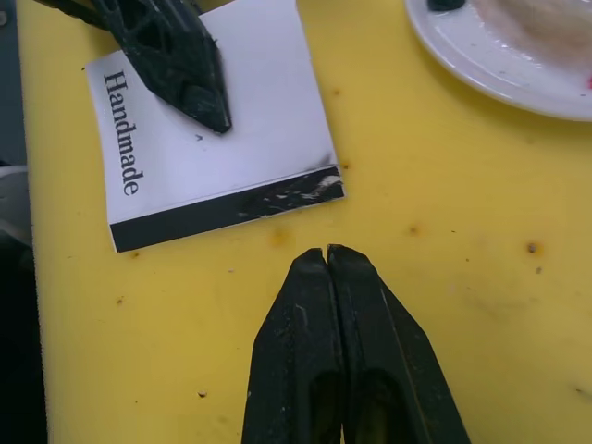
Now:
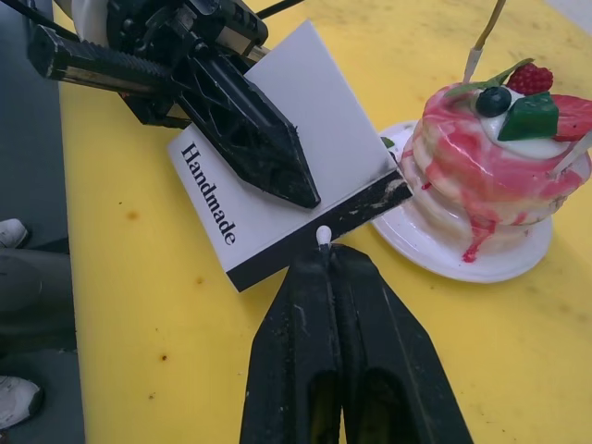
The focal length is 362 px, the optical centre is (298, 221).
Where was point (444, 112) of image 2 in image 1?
out of view
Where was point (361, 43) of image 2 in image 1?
out of view
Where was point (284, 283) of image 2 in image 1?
on the gripper
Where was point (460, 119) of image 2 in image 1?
out of view
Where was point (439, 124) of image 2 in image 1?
out of view
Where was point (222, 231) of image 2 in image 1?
moved
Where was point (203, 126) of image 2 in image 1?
moved
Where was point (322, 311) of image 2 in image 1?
on the gripper
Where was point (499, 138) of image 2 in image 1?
out of view
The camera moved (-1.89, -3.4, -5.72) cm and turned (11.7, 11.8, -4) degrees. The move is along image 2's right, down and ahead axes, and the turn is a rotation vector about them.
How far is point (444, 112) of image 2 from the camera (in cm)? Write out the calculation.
In image 1: out of view, so can't triangulate
Depth ≈ 18.1 cm
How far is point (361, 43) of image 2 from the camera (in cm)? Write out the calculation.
In image 1: out of view, so can't triangulate
Depth ≈ 32.0 cm
